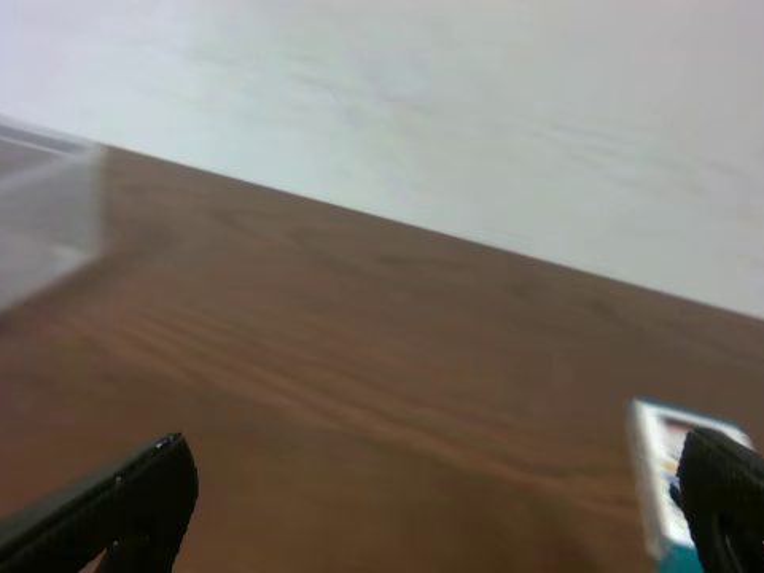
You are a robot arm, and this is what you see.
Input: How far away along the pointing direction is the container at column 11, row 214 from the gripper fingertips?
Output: 25.3 cm
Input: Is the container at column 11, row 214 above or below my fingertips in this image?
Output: above
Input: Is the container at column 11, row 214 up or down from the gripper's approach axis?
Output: down
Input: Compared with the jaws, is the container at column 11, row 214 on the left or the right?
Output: left
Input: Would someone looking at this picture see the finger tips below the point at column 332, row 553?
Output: no
